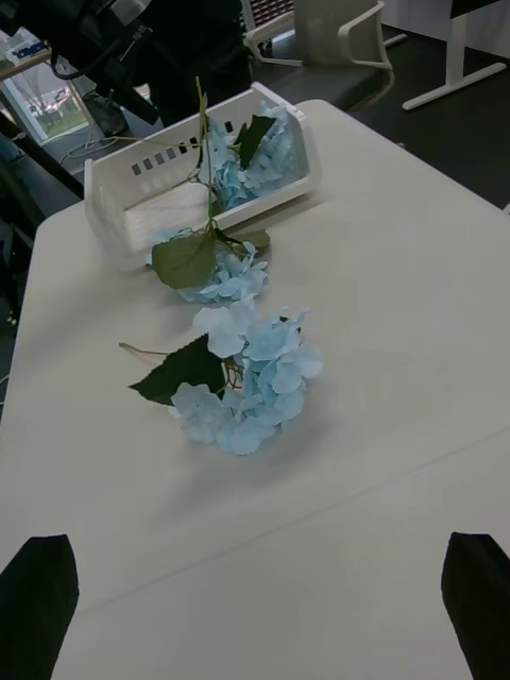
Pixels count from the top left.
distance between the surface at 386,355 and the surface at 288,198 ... 13.4 inches
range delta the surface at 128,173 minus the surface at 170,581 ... 18.0 inches
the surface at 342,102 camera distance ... 61.3 inches
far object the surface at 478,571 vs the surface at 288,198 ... The surface at 288,198
